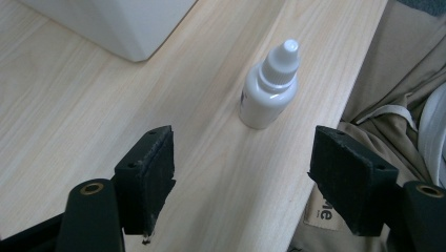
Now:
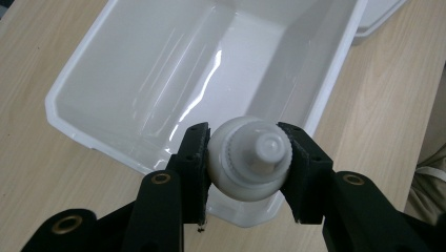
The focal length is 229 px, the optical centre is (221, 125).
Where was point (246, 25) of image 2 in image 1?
out of view
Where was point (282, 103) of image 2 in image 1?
out of view
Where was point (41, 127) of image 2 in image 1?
out of view
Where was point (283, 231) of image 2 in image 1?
[185, 116]
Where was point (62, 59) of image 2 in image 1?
out of view
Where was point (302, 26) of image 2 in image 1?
out of view
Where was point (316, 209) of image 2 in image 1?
on the gripper
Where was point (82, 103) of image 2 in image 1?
out of view
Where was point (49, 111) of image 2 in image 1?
out of view
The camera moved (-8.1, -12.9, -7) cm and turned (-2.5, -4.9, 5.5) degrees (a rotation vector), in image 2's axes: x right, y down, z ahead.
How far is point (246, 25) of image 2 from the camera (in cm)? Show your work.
In image 1: out of view, so can't triangulate
Estimated depth ≈ 30.9 cm
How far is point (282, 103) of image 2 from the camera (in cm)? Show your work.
In image 1: out of view, so can't triangulate
Estimated depth ≈ 28.1 cm
